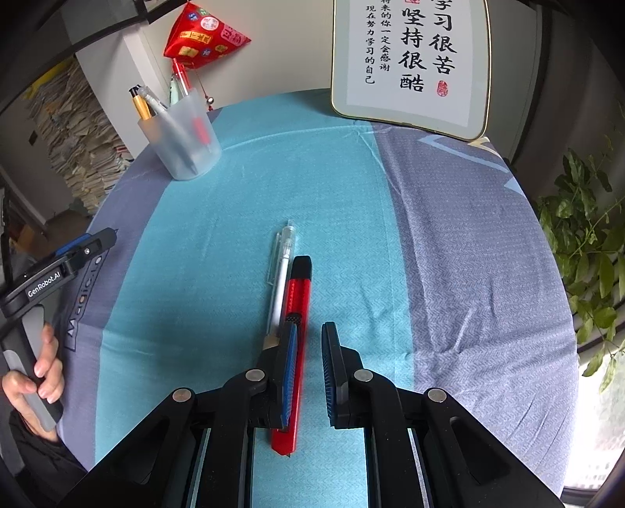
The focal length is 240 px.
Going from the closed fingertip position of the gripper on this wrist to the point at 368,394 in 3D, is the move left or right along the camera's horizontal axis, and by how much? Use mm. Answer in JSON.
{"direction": "right", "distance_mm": 18}

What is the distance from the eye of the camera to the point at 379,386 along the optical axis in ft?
0.231

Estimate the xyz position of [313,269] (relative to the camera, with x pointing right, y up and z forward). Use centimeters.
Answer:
(0.2, -0.2, 16.1)

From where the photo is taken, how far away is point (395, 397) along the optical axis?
0.064 meters

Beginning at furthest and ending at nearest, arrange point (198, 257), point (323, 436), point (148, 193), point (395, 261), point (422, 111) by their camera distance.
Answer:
point (148, 193) → point (422, 111) → point (198, 257) → point (395, 261) → point (323, 436)

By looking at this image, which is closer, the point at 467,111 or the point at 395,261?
the point at 395,261

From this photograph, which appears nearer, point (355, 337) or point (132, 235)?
point (355, 337)

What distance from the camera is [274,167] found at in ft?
0.748

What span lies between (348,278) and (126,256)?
0.231 m

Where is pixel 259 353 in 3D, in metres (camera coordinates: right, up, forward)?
(-0.031, -0.052, 0.137)

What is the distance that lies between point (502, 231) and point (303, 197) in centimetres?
17.3

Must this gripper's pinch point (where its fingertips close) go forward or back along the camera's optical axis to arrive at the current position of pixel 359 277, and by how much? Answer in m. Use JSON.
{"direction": "forward", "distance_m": 0.023}

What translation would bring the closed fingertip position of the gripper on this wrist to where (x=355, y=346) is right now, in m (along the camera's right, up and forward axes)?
(0.025, -0.008, 0.001)

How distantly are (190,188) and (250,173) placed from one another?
0.245 ft

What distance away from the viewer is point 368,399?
6.7 centimetres

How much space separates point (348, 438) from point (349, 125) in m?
0.299

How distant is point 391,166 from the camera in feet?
0.662

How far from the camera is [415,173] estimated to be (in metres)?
0.193

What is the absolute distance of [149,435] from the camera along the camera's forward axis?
45mm

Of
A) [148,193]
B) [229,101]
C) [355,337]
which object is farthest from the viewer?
[229,101]

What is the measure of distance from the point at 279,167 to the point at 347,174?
0.227 feet

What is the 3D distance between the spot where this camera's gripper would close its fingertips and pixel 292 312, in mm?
18

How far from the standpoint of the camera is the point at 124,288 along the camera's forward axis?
0.602ft

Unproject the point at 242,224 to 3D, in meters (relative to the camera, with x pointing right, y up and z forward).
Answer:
(-0.057, 0.036, 0.194)

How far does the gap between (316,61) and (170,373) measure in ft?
2.160

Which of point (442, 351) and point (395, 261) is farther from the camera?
point (395, 261)

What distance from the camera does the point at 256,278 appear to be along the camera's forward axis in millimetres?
164
